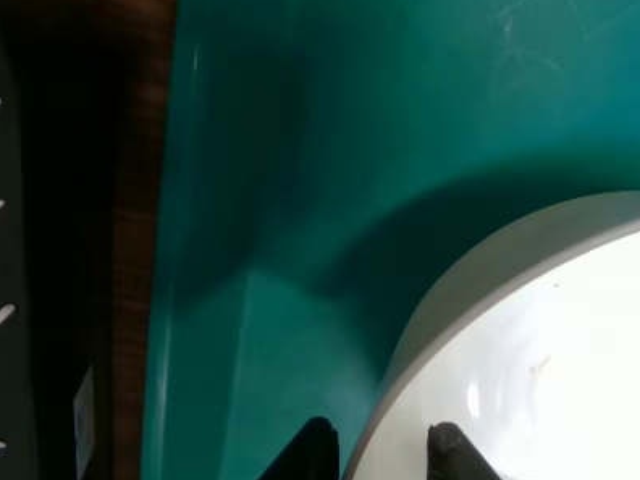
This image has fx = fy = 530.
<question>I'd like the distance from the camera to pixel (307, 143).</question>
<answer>10.8 centimeters</answer>
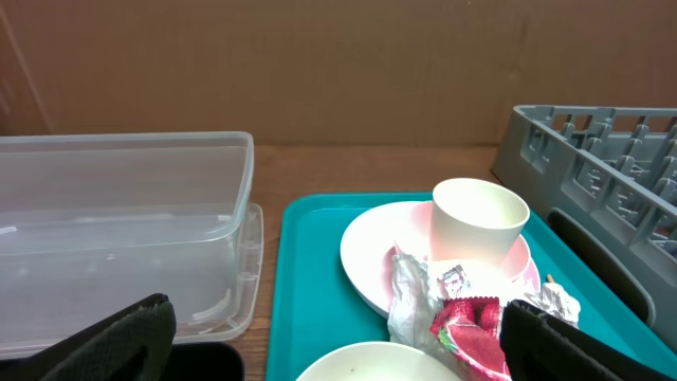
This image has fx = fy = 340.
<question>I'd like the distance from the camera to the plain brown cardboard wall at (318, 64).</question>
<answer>54.0 centimeters</answer>
